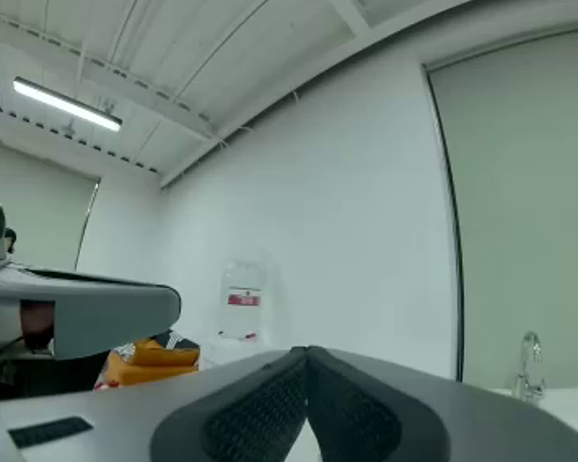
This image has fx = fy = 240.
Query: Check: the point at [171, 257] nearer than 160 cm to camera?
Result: no
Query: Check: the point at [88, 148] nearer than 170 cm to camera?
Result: no
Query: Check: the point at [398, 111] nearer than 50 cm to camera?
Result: no
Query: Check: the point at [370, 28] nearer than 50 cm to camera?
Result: no
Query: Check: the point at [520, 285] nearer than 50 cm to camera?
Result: no
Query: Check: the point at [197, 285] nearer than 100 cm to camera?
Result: no
